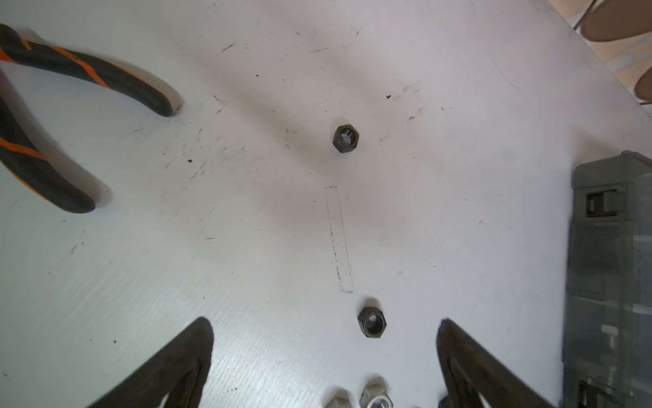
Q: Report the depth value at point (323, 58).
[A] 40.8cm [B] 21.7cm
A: B
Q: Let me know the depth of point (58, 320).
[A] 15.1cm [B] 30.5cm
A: A
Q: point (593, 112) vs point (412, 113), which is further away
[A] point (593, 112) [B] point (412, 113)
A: A
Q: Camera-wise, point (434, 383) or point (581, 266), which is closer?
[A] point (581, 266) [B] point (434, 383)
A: B
